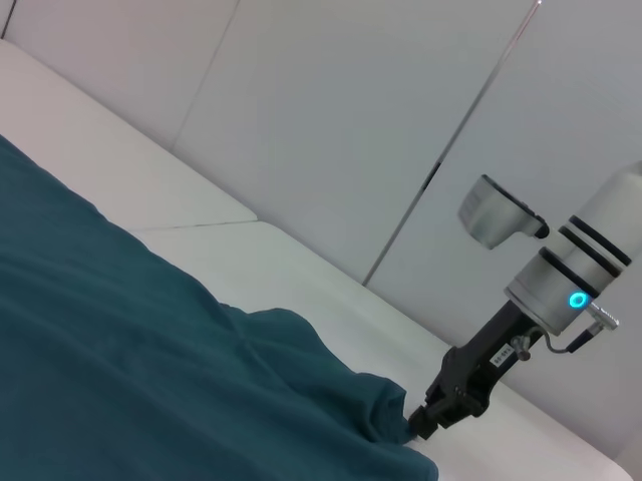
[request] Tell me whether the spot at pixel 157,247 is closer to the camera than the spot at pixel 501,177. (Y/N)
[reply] Y
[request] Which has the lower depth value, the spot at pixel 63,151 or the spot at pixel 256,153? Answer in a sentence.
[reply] Pretty sure it's the spot at pixel 63,151.
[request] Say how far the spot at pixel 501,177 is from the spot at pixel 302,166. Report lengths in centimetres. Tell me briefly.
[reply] Somewhere around 27.4 cm.
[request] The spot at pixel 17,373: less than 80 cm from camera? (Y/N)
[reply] Y
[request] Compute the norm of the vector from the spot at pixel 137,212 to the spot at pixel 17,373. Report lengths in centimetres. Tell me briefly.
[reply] Close to 33.4 cm.
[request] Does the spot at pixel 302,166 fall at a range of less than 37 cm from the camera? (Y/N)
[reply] N
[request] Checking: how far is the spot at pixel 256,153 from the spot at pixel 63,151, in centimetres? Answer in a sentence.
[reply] My estimate is 27.4 cm.
